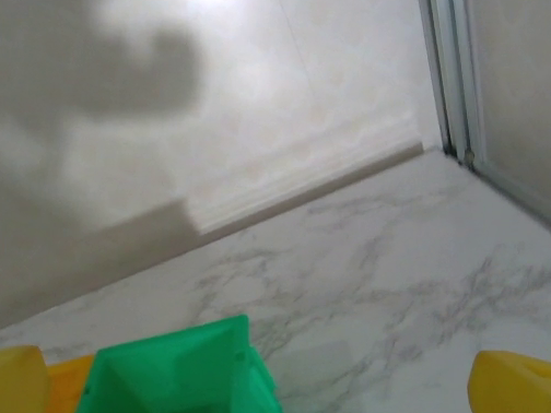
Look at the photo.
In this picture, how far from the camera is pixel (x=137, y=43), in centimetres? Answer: about 42.5 centimetres
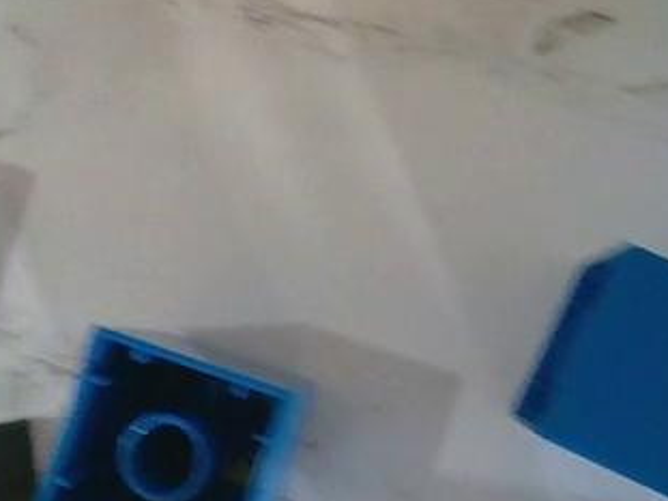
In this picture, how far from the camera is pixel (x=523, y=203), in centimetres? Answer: about 16.2 centimetres
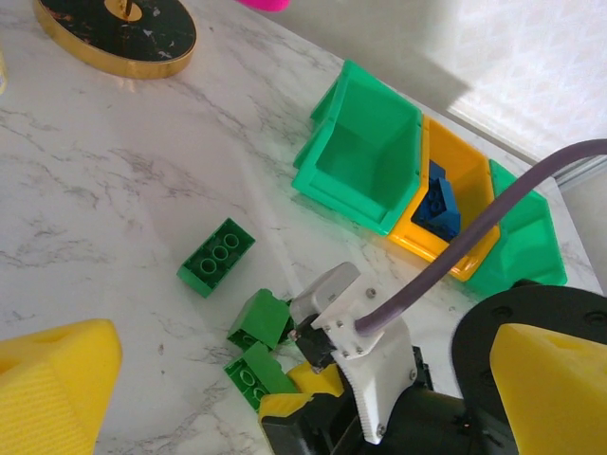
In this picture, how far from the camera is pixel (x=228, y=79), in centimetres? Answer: about 44.5 centimetres
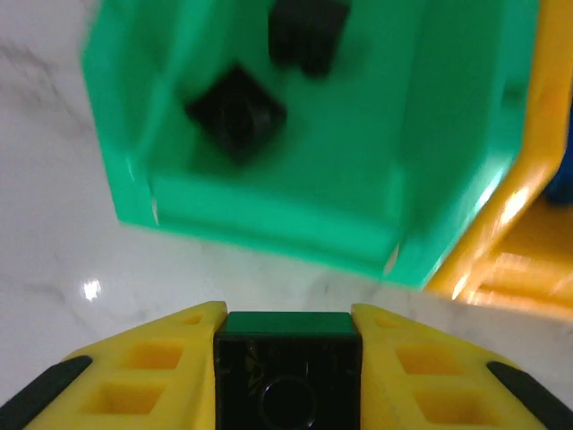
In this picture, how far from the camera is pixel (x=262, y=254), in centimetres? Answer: about 16.4 centimetres
